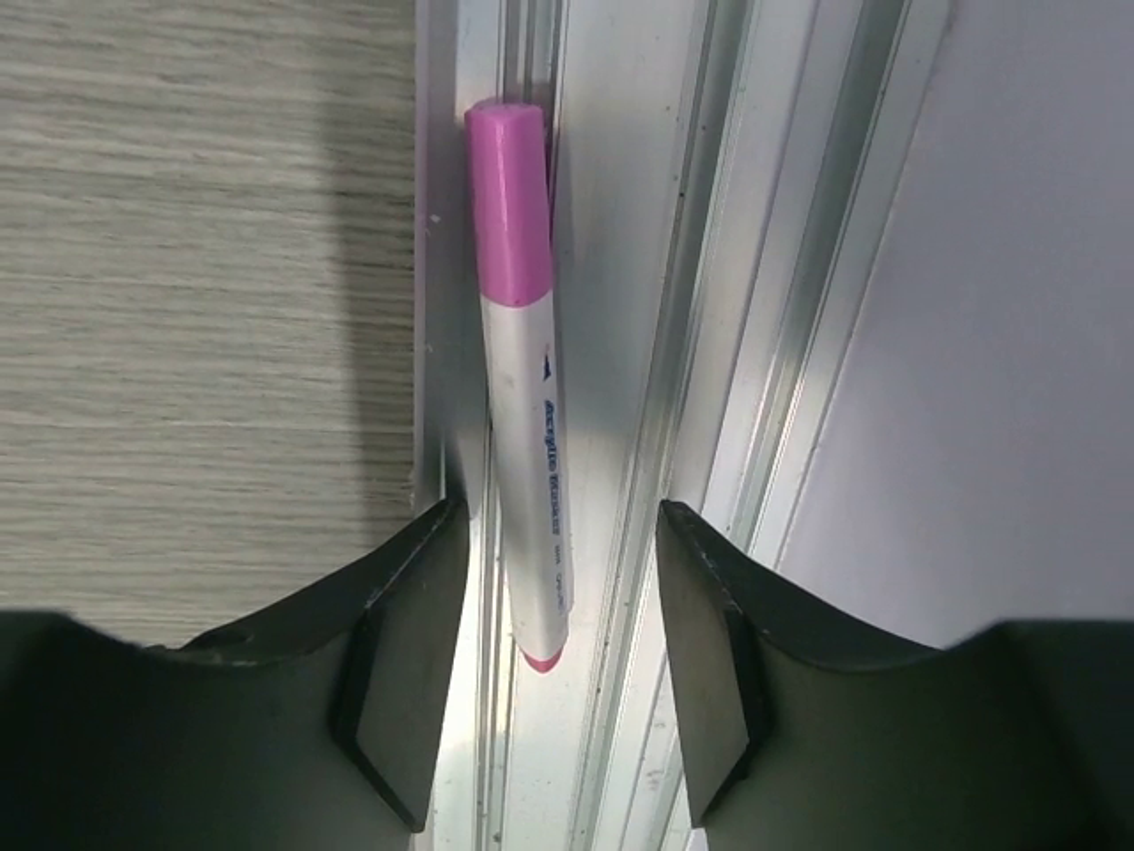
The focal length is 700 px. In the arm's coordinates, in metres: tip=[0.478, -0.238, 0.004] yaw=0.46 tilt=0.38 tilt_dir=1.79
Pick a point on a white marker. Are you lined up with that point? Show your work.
White marker: at (505, 132)
Going straight down, the gripper lands at: (556, 508)
Error right in the picture ≈ -0.008 m
Error up in the picture ≈ 0.076 m
Picture right, in the arm's axes = (cos(yaw), sin(yaw)) = (cos(0.46), sin(0.46)) = (0.896, 0.444)
Picture up, in the arm's axes = (-sin(yaw), cos(yaw)) = (-0.444, 0.896)
Move = error right * picture right + error up * picture up = -0.008 * (0.896, 0.444) + 0.076 * (-0.444, 0.896) = (-0.041, 0.065) m
Goal = tip + move = (0.478, -0.238) + (-0.041, 0.065) = (0.437, -0.173) m
Distance to move = sqrt((-0.041)^2 + 0.065^2) = 0.077 m
Lined up (within 0.02 m)? 0.077 >= 0.02, so no
